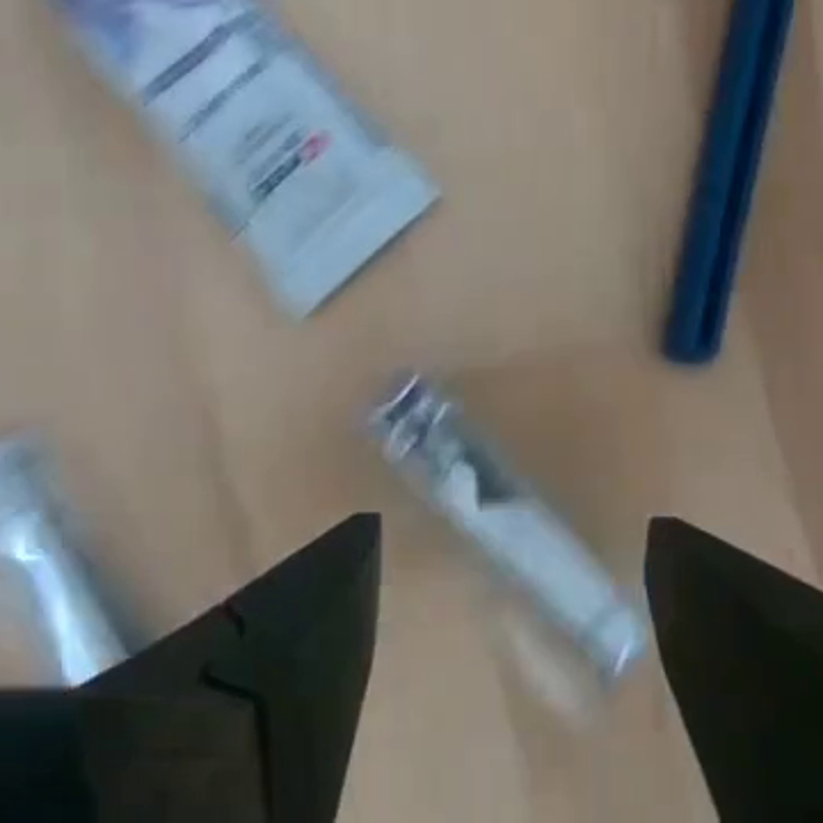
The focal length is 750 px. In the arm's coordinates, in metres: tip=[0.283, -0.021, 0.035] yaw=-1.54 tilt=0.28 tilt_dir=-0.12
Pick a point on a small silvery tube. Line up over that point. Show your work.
Small silvery tube: at (499, 524)
Spot straight below the gripper: (499, 486)
Error right in the picture ≈ 0.000 m
Error up in the picture ≈ -0.008 m
Picture right, in the arm's axes = (cos(yaw), sin(yaw)) = (cos(-1.54), sin(-1.54)) = (0.031, -1.000)
Picture up, in the arm's axes = (-sin(yaw), cos(yaw)) = (1.000, 0.031)
Move = error right · picture right + error up · picture up = 0.000 · (0.031, -1.000) + (-0.008) · (1.000, 0.031) = (-0.008, 0.000) m
Goal = tip + move = (0.283, -0.021) + (-0.008, 0.000) = (0.275, -0.021) m
Distance to move = √((-0.008)² + 0.000²) = 0.008 m
Lined up already (within 0.02 m)? 0.008 < 0.02, so yes
